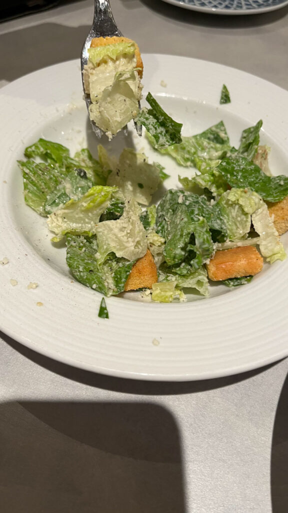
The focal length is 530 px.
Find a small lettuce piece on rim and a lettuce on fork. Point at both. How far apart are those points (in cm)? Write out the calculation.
Small lettuce piece on rim: at (166, 292), depth ≈ 30.0 cm
Lettuce on fork: at (112, 83), depth ≈ 30.3 cm
Offset in the image plane ≈ 12.2 cm
Depth offset = 30.3 - 30.0 = 0.3 cm
Total distance = sqrt(offset in the image plane^2 + depth offset^2) = sqrt(12.2^2 + 0.3^2) = 12.2 cm
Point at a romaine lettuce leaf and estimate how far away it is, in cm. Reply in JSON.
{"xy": [198, 147], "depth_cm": 39.1}
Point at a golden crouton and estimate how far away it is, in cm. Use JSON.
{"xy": [234, 263], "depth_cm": 30.2}
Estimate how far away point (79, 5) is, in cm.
54.0
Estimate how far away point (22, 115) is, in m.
0.361
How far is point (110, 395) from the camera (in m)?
0.274
